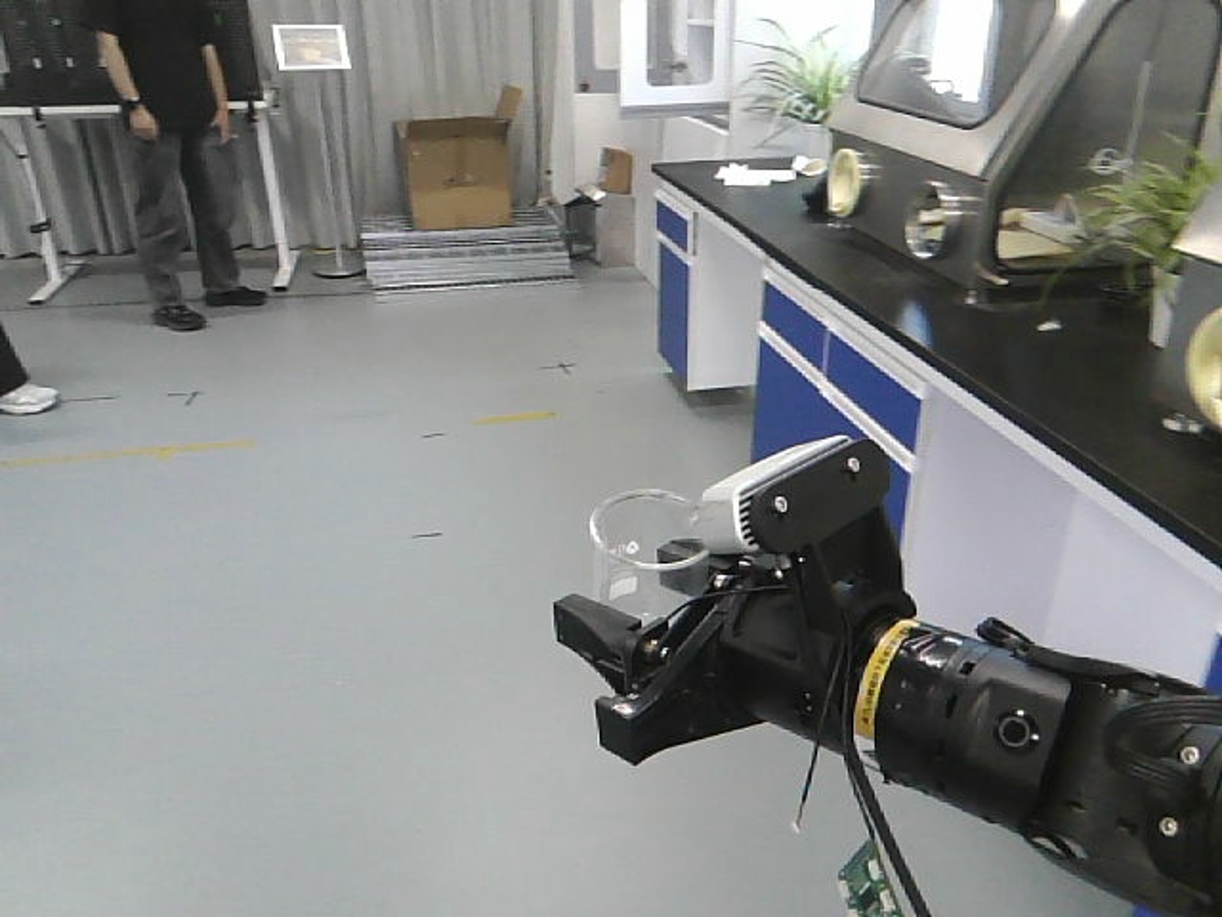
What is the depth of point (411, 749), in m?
1.82
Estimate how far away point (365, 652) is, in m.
2.07
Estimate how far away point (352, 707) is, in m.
1.97
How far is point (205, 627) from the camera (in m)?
2.18
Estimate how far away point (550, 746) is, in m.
1.86
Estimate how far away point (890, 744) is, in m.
0.32
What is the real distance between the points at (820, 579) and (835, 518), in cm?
2.4
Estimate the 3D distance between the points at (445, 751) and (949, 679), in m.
1.63
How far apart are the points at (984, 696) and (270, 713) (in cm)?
183.9
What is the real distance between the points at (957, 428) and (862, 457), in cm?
145.4
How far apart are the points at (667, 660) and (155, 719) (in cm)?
183.3
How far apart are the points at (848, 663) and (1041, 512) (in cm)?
168.5
